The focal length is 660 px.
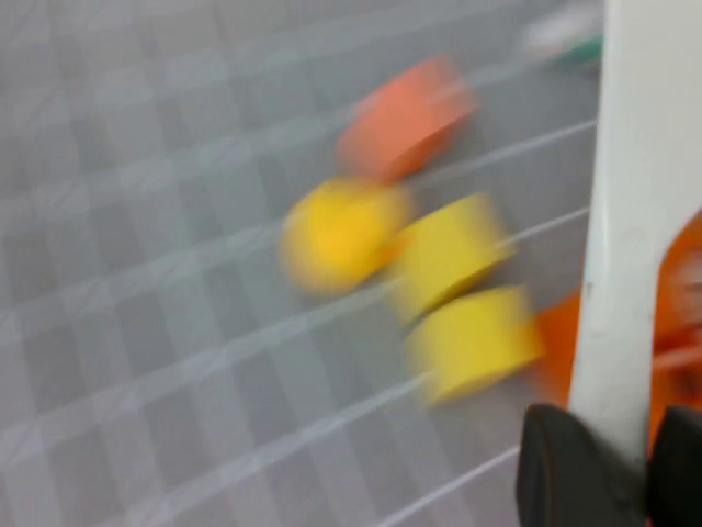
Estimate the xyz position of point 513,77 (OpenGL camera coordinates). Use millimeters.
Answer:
(94, 115, -383)

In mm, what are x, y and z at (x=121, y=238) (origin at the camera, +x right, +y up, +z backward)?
(-105, 18, -309)

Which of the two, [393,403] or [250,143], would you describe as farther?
[250,143]

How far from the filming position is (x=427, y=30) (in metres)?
0.381

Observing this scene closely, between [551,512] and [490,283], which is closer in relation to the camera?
[551,512]

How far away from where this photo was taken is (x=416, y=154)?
13.90 inches

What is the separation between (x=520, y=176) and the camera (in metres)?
0.363

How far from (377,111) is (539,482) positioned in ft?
0.944

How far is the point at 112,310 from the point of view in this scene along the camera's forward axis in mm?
297

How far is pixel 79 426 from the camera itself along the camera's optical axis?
0.904ft

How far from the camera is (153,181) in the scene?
1.053 ft

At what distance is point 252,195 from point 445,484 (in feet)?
0.537

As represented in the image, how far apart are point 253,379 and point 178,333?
0.130ft

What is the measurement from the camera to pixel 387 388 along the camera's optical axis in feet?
1.014

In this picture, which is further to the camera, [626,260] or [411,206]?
[411,206]

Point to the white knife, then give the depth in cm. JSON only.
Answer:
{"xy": [641, 197], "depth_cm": 10.5}

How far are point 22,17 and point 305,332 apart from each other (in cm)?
21.3

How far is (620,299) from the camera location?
0.108m
